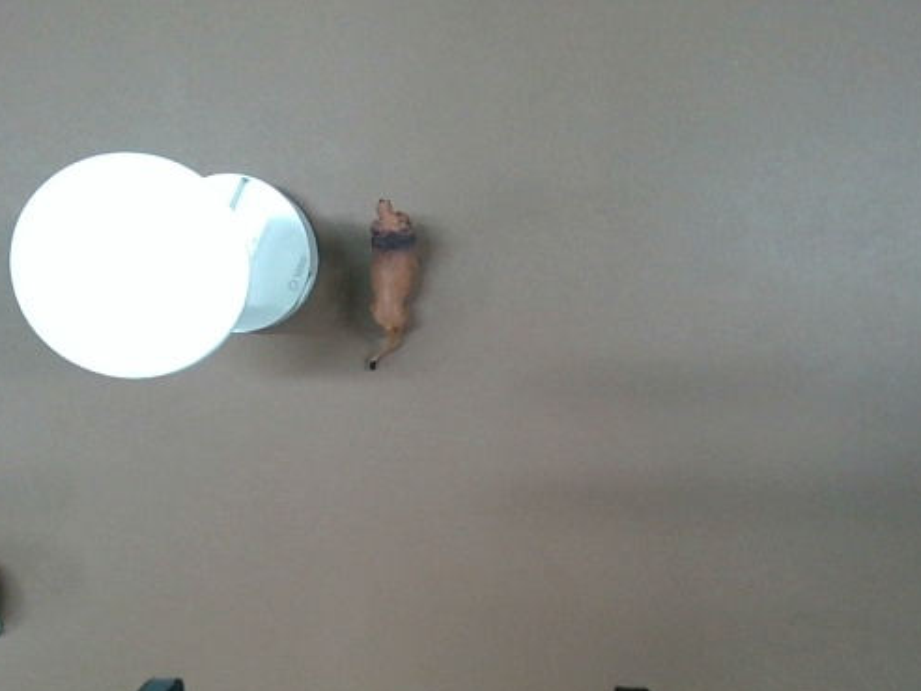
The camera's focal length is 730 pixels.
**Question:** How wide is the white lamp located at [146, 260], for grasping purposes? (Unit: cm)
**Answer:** Roughly 11.2 cm.

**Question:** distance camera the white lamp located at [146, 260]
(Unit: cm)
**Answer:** Roughly 36.7 cm.

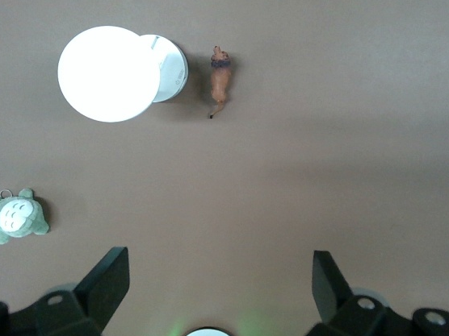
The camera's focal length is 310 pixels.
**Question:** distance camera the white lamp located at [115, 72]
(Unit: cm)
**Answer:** Roughly 37.0 cm.

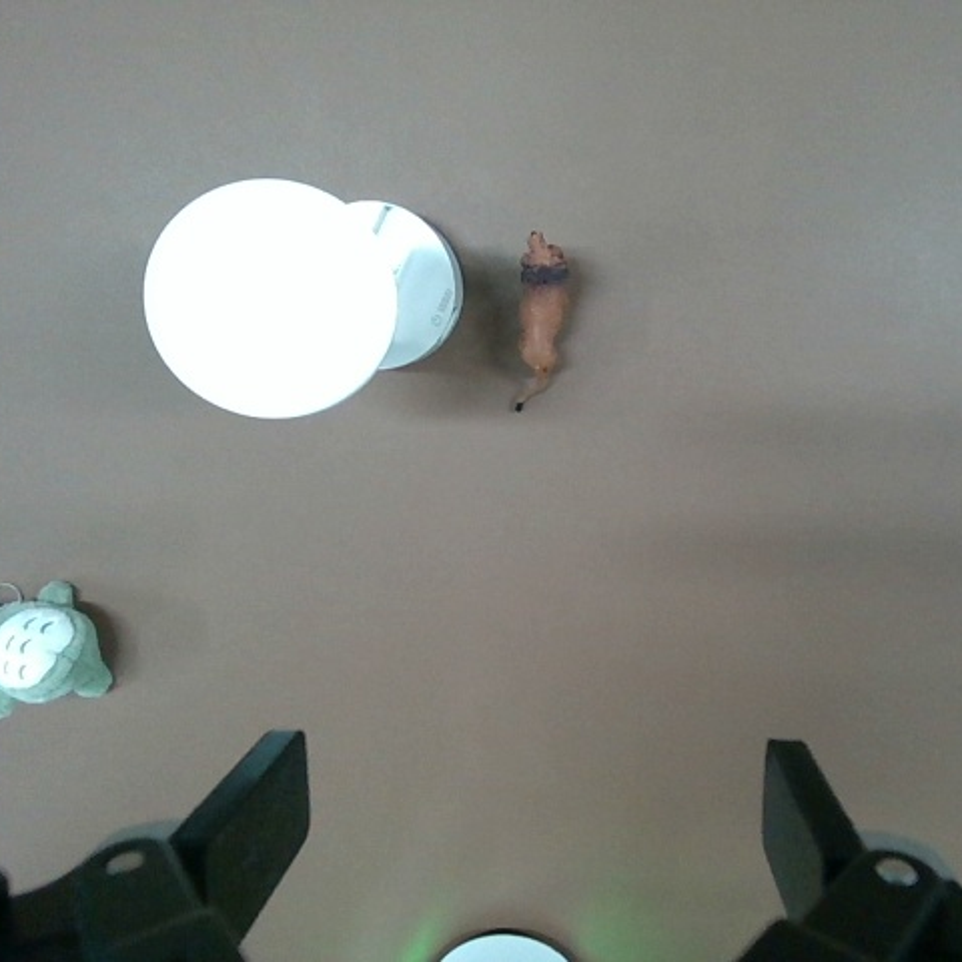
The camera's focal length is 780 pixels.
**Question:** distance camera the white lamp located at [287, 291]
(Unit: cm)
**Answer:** Roughly 37.1 cm.

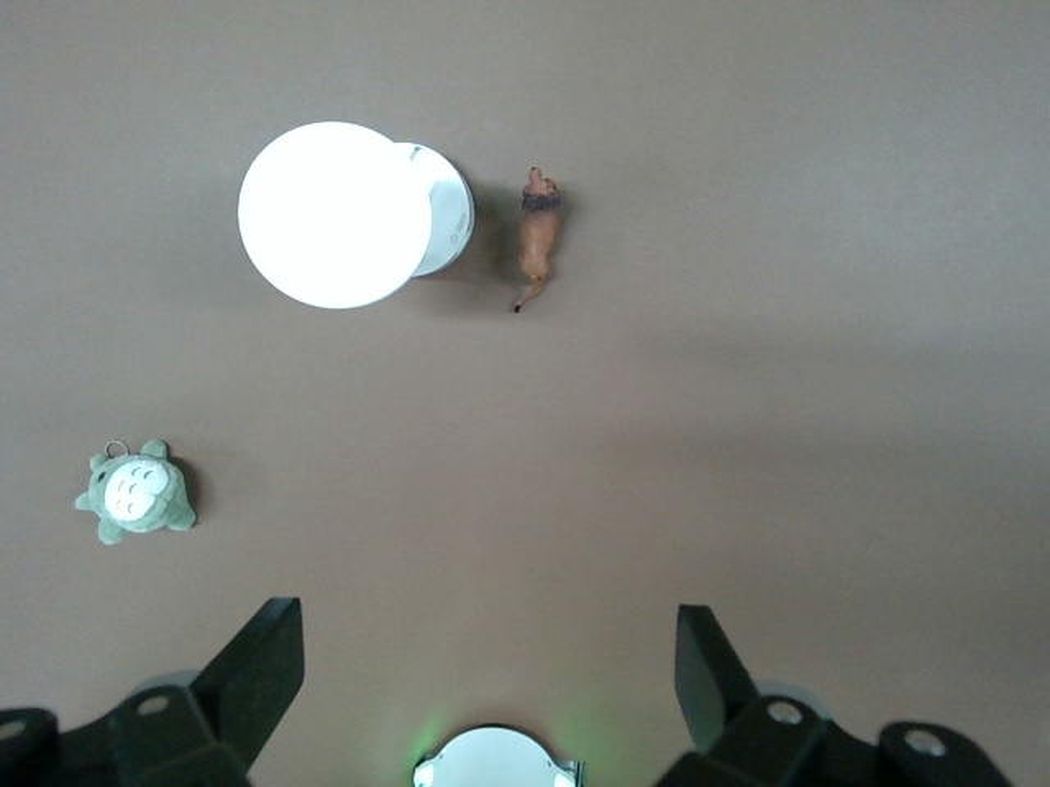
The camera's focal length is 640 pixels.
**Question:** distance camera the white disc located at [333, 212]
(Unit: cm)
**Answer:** Roughly 38.9 cm.

